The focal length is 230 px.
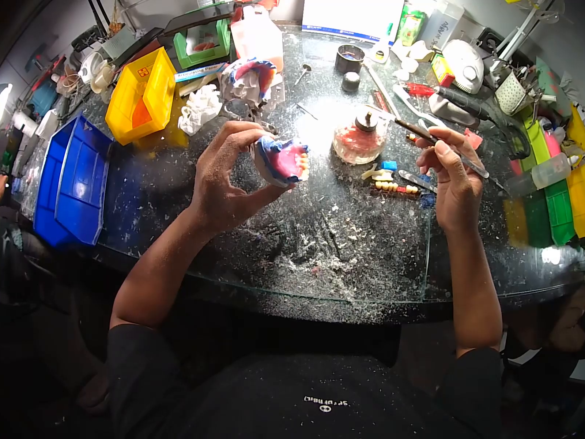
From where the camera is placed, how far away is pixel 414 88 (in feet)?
1.08

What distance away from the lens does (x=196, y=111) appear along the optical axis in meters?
0.31

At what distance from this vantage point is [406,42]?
353mm

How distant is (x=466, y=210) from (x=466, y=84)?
0.38m

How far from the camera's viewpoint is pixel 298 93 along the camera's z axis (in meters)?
0.34

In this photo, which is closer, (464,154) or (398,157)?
(464,154)

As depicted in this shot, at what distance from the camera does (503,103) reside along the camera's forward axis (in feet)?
1.06

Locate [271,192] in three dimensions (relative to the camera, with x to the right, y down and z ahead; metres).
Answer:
(-0.023, -0.029, 0.240)

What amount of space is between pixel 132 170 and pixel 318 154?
0.33 m

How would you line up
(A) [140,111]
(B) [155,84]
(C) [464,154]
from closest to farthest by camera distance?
1. (C) [464,154]
2. (B) [155,84]
3. (A) [140,111]

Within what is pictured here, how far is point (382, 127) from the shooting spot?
275 millimetres

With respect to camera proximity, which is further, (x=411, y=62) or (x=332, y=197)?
(x=411, y=62)

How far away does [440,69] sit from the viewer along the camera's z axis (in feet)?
1.08

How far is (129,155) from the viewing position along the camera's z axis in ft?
1.08

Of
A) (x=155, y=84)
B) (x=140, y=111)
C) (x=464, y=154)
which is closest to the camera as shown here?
(x=464, y=154)

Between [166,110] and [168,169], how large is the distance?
4.87 inches

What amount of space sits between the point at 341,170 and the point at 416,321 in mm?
251

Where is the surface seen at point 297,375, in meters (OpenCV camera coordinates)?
(0.002, 0.215, 0.257)

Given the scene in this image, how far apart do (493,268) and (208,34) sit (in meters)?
0.77

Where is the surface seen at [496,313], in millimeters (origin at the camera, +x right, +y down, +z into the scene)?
(290, 141, 200)

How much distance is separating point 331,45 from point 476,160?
1.250 feet

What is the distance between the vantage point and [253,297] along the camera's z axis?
28.7 cm

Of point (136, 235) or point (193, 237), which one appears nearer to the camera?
point (193, 237)
